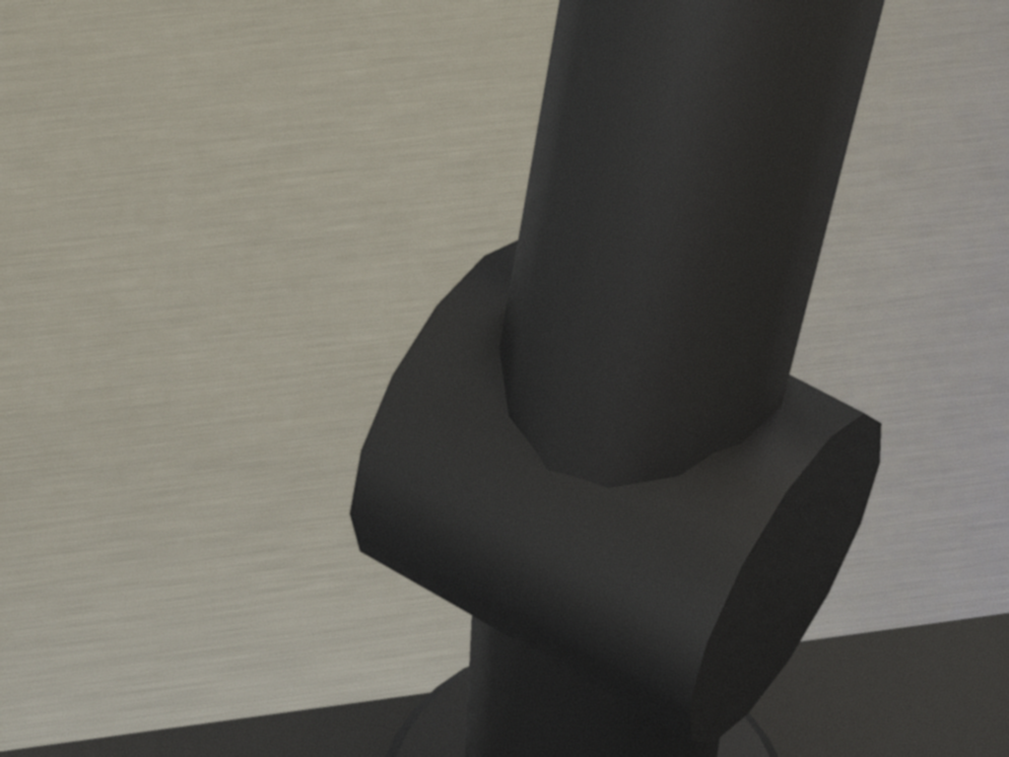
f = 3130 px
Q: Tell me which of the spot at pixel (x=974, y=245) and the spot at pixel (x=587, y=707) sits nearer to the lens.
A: Depth-wise, of the spot at pixel (x=974, y=245) and the spot at pixel (x=587, y=707), the nearer is the spot at pixel (x=587, y=707).
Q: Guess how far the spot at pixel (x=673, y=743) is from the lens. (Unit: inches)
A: The distance between the camera and the spot at pixel (x=673, y=743) comes out to 33.0 inches.
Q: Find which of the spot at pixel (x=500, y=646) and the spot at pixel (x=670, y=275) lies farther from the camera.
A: As for the spot at pixel (x=500, y=646) and the spot at pixel (x=670, y=275), the farther away is the spot at pixel (x=500, y=646).
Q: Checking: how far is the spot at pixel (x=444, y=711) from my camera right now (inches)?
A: The distance between the lens and the spot at pixel (x=444, y=711) is 36.8 inches.
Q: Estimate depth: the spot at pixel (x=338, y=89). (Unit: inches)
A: Looking through the camera, the spot at pixel (x=338, y=89) is about 85.7 inches away.
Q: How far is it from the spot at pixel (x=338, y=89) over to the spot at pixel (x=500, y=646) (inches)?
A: Taking depth into account, the spot at pixel (x=338, y=89) and the spot at pixel (x=500, y=646) are 54.7 inches apart.
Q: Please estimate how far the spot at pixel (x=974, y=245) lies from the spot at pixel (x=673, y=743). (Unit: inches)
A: The Euclidean distance from the spot at pixel (x=974, y=245) to the spot at pixel (x=673, y=743) measures 51.4 inches.
